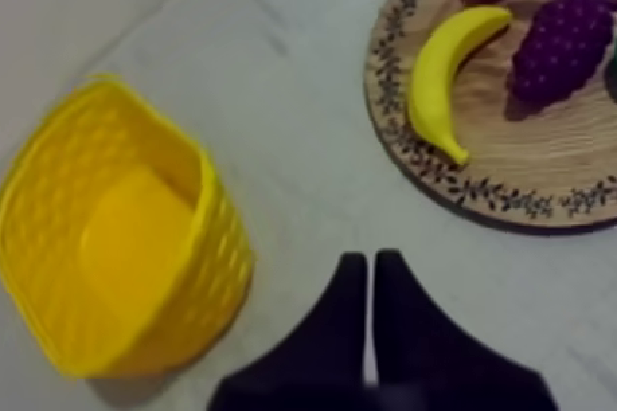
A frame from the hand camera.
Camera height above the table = 37.7 centimeters.
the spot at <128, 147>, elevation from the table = 3.1 centimeters.
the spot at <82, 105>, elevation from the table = 9.8 centimeters.
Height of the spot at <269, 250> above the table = 0.0 centimeters.
